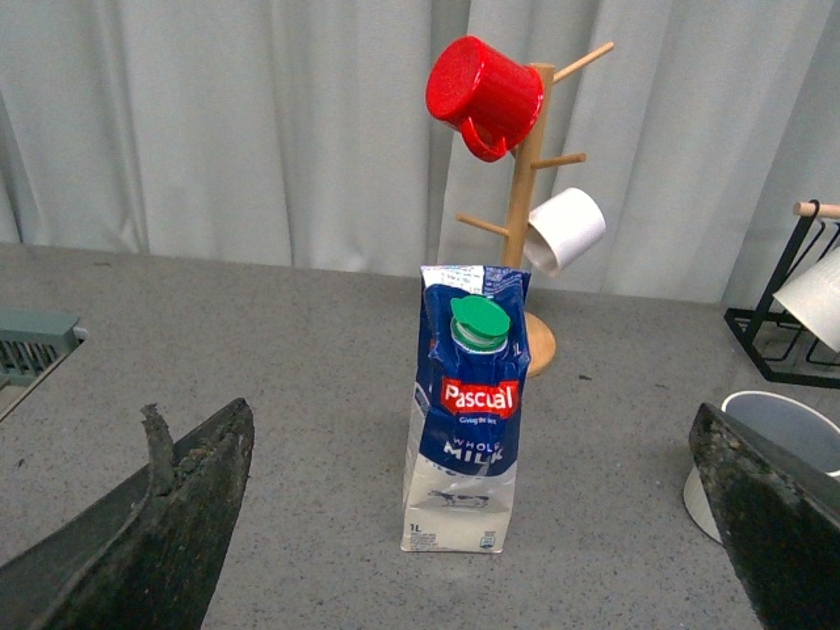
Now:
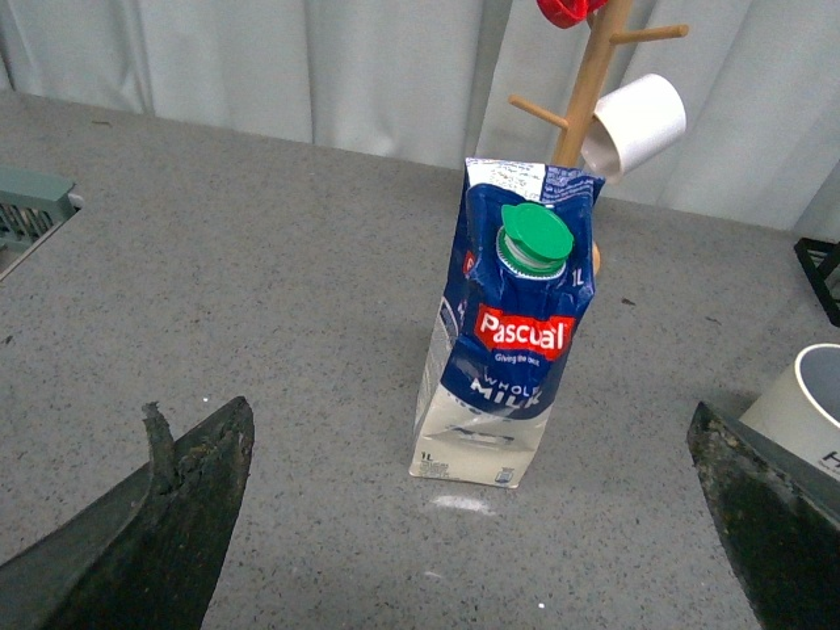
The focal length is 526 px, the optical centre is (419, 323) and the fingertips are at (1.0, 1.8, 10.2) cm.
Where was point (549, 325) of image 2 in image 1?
[499, 389]
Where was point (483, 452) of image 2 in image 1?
[465, 516]
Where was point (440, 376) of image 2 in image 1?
[418, 446]
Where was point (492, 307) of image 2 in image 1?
[452, 378]
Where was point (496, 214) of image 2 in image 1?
[448, 306]
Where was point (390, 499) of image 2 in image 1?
[385, 574]
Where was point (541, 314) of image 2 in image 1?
[492, 381]
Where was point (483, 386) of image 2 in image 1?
[454, 448]
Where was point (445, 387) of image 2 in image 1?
[423, 455]
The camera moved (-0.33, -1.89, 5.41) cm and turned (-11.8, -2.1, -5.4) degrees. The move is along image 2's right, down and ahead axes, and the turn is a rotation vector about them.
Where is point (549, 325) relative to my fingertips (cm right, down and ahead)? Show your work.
Same point in image 1: (499, 389)
Lens distortion: small
With the camera's turn undone = (499, 389) rotated by (11.8, 2.1, 5.4) degrees = (517, 289)
Shift in y = 289 − 325 = -36 px
Pixels from centre = 289 − 323 = -34 px
Depth = (focal length × move down − pixels from centre × move ahead) / shift = (526 × (-1.89) − (-34) × 5.41) / (-36) = (-994.14 − (-183.94)) / (-36) = -810.2 / (-36) = 22.5 cm
Right of the camera = (x − centre x) × depth / focal length = (549 − 419) × 22.5 / 526 = 5.6 cm
Down from the camera = (y − centre y) × depth / focal length = (325 − 323) × 22.5 / 526 = 0.1 cm
Offset = (right, down, depth) − fingertips = (5.6, 0.1, 22.5) − (1.0, 1.8, 10.2) = (4.6, -1.7, 12.3) cm
Would closing now pinch that exact spot? no
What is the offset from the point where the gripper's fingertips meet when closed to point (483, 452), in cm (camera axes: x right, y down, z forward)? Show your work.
Same point in image 1: (465, 516)
Lens distortion: small
With the camera's turn undone = (465, 516) rotated by (11.8, 2.1, 5.4) degrees = (469, 405)
Shift in y = 405 − 452 = -47 px
Pixels from centre = 405 − 323 = 82 px
Depth = (focal length × move down − pixels from centre × move ahead) / shift = (526 × (-1.89) − 82 × 5.41) / (-47) = (-994.14 − 443.62) / (-47) = -1437.76 / (-47) = 30.6 cm
Right of the camera = (x − centre x) × depth / focal length = (483 − 419) × 30.6 / 526 = 3.7 cm
Down from the camera = (y − centre y) × depth / focal length = (452 − 323) × 30.6 / 526 = 7.5 cm
Offset = (right, down, depth) − fingertips = (3.7, 7.5, 30.6) − (1.0, 1.8, 10.2) = (2.7, 5.7, 20.4) cm
Would closing now pinch that exact spot? no
